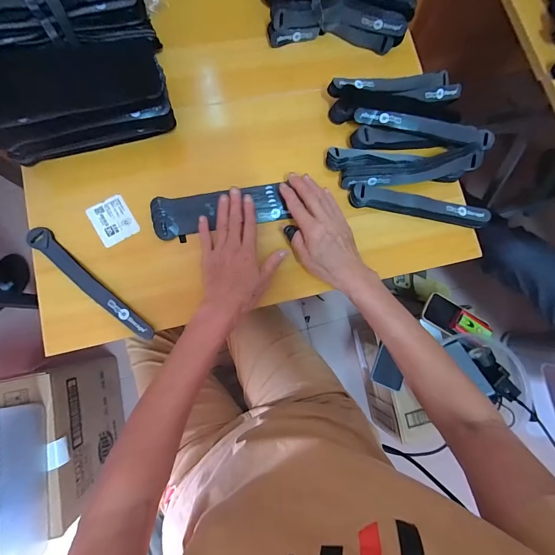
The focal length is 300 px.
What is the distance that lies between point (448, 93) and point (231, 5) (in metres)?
0.357

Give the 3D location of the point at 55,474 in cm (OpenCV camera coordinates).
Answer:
(-39.8, 35.4, 54.5)

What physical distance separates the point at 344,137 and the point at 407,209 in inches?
5.53

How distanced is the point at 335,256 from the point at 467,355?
523mm

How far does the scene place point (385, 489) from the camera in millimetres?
249

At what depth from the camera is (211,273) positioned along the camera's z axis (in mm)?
361

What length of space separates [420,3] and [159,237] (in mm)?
844

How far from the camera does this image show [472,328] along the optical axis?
72.1cm

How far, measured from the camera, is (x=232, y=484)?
0.339m

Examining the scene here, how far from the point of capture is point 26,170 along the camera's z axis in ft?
1.311

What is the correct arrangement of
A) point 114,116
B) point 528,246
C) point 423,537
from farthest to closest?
point 528,246
point 114,116
point 423,537

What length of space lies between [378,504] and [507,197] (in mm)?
1134

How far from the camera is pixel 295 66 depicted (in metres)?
0.468

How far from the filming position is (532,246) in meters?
0.650

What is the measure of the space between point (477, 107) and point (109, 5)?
4.008 feet

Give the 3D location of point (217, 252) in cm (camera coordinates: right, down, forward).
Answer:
(-7.5, -3.1, 38.0)

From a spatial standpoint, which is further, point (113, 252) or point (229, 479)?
point (113, 252)

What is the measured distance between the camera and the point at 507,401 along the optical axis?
26.65 inches

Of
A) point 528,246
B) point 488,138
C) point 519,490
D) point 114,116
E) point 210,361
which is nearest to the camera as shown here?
point 519,490

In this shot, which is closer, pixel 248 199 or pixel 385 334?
pixel 385 334

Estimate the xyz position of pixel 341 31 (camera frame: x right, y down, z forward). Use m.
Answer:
(0.098, -0.376, 0.464)

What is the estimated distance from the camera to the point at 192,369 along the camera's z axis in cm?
31.2

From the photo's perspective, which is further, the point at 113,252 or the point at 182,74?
the point at 182,74
